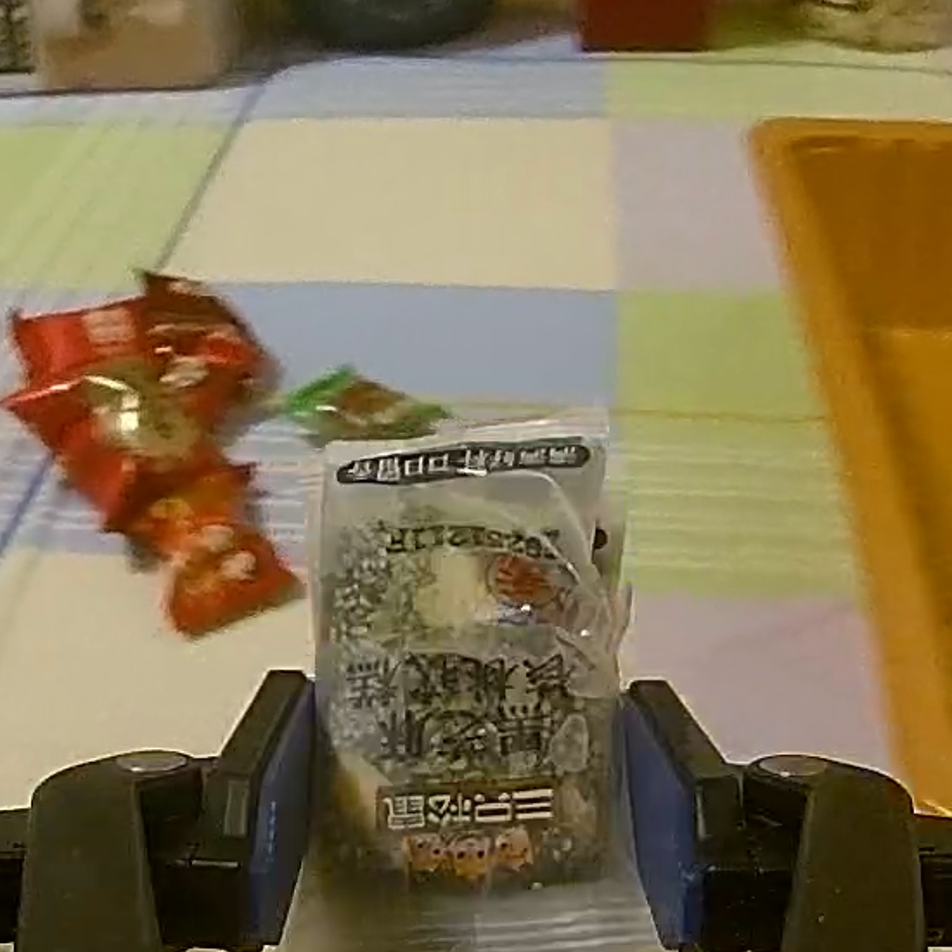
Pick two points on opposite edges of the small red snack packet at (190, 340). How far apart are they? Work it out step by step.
Physical size ≈ 4.6 cm
Endpoints: (144, 294), (247, 397)
Size in the image = √((247 − 144)² + (397 − 294)²) = 146 px
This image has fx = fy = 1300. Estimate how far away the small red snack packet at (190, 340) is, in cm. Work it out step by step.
Depth = focal length × physical size ÷ size in the image = 1300 × 4.6 ÷ 146 = 41.0 cm
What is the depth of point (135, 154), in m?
0.566
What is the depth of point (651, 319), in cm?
42.9
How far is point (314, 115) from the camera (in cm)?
58.8
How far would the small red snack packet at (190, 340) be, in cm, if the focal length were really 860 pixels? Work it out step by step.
Depth = focal length × physical size ÷ size in the image = 860 × 4.6 ÷ 146 = 27.1 cm
